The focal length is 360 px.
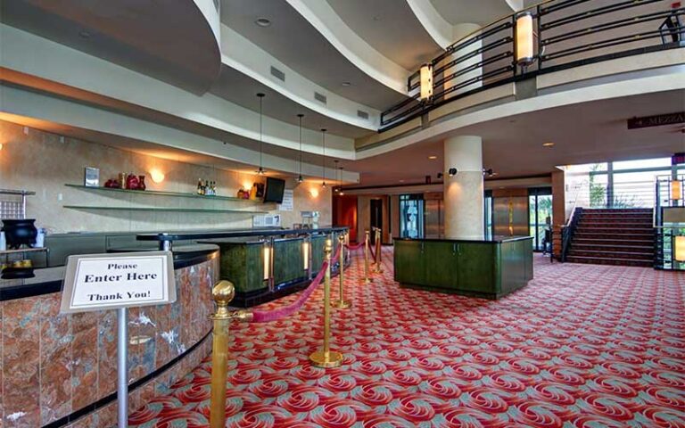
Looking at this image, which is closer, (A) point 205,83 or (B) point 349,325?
(B) point 349,325

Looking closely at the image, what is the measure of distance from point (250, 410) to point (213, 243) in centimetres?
379

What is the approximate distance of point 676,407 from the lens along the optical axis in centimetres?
261

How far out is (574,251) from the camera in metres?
12.0

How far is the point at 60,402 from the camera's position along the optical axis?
209 cm

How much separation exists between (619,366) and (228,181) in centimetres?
893

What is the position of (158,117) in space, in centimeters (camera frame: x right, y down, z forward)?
(-316, -166, 618)

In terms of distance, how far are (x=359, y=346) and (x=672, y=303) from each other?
5.44m

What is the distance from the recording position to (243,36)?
640 centimetres

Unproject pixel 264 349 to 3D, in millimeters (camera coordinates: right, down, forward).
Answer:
(-819, 1418, 3775)

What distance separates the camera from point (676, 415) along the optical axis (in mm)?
2510

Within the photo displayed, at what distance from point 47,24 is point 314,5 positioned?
14.4 ft

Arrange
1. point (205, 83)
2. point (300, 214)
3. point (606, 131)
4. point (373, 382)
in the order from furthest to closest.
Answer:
point (300, 214), point (606, 131), point (205, 83), point (373, 382)

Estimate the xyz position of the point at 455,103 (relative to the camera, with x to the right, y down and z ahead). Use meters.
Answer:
(2.12, -2.07, 6.78)

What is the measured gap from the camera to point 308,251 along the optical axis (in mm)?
7258

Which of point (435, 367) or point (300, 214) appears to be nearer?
point (435, 367)

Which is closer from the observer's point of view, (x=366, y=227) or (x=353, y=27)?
(x=353, y=27)

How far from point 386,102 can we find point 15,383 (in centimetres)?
945

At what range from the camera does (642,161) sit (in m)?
15.4

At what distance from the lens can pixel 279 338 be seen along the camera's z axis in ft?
13.5

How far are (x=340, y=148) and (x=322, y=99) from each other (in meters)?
2.01

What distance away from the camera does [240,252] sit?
5645 mm

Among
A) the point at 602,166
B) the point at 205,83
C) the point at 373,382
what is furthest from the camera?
the point at 602,166
